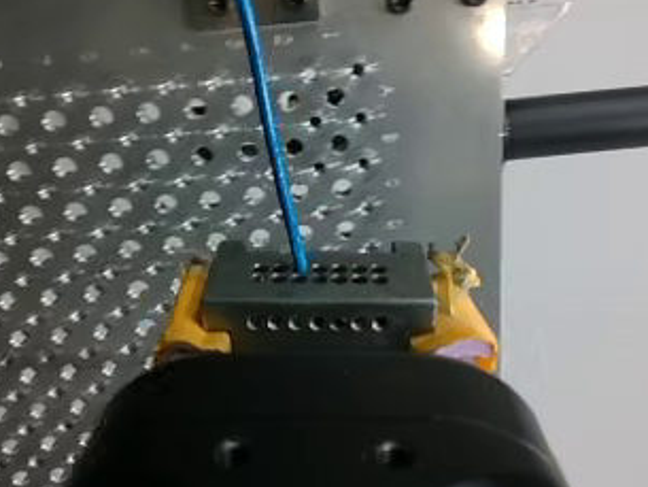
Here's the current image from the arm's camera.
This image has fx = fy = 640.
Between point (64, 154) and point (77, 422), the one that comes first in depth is point (64, 154).
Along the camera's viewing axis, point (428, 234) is 32.1 cm out.
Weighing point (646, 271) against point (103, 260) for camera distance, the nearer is point (103, 260).
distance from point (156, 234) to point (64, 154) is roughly 5.6 cm
